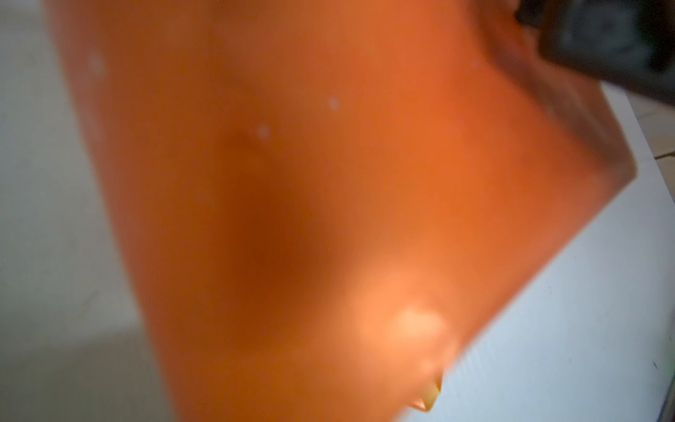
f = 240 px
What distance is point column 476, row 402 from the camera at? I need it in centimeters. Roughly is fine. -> Roughly 13 centimeters.
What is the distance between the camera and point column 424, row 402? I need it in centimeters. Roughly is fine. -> Its depth is about 11 centimeters.
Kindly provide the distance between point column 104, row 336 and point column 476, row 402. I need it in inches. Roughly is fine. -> roughly 7 inches
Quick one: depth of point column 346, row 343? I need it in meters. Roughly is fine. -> Point column 346, row 343 sits about 0.10 meters away.
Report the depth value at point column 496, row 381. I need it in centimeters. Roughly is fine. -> The depth is 13 centimeters.
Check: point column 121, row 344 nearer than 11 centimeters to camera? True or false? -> True.
